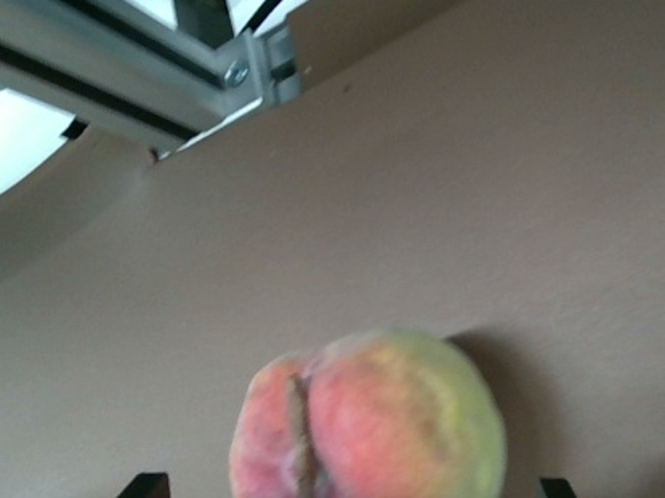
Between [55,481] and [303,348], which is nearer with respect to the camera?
[303,348]

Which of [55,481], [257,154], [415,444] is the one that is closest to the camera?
[415,444]

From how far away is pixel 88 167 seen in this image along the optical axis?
360 millimetres

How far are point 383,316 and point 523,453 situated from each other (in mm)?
73

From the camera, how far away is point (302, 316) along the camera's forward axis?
26.2 centimetres

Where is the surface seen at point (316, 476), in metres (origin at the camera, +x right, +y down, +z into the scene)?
(-0.004, 0.061, 0.166)

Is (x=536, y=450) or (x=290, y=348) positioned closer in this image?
(x=536, y=450)

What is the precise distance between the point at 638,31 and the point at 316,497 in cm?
18.4

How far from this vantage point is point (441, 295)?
0.228 m

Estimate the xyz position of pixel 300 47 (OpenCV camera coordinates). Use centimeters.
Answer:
(-1.4, -9.3, 29.1)

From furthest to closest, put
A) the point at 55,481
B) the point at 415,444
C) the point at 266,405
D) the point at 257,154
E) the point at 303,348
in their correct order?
the point at 55,481 → the point at 257,154 → the point at 303,348 → the point at 266,405 → the point at 415,444

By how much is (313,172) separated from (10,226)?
0.219m

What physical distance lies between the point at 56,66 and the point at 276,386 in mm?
157

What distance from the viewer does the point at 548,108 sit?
0.219 meters

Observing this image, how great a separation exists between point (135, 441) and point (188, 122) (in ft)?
0.499

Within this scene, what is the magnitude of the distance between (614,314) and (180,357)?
0.635 feet

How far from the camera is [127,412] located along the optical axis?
30.7 cm

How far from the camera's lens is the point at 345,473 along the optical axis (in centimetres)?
16.2

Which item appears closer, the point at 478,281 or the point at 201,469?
the point at 478,281

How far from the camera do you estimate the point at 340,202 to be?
0.262m

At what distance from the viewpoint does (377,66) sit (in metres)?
0.265

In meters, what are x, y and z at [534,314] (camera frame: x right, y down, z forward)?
(0.070, 0.023, 0.207)

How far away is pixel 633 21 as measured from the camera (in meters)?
0.207
